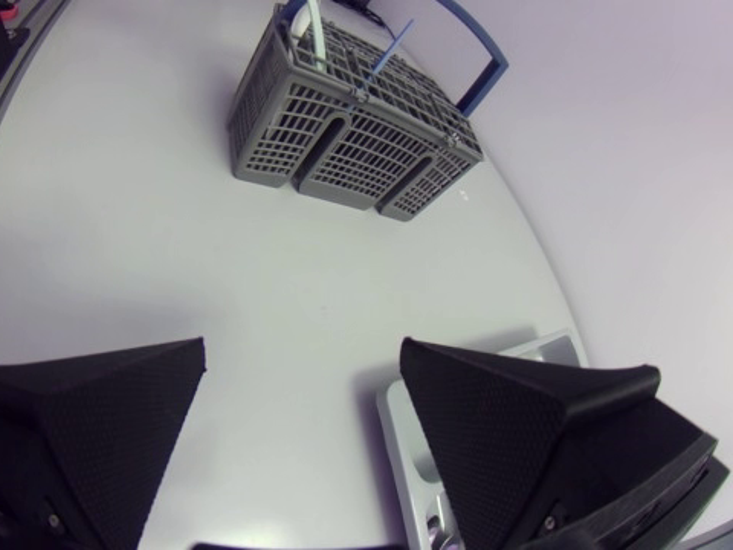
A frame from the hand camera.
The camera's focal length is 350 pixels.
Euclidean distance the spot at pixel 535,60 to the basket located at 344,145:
69.9 centimetres
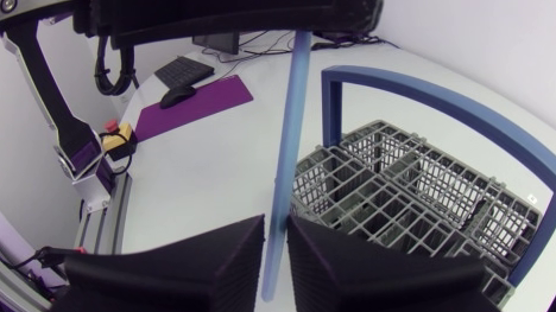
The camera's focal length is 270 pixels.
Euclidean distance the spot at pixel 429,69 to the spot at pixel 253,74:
55.6 centimetres
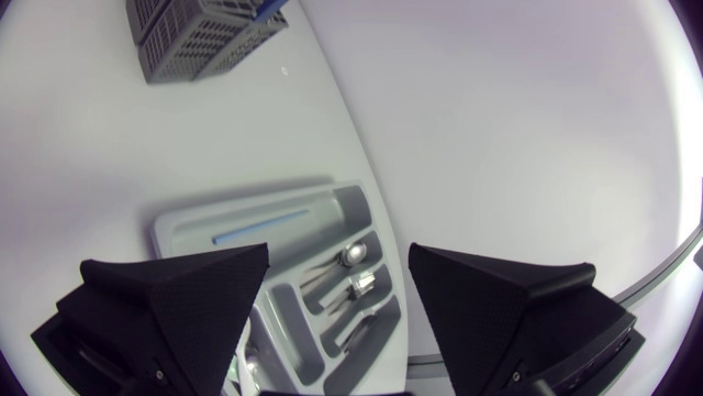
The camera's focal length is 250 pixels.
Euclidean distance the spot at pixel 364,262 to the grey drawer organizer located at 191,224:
30.7 centimetres
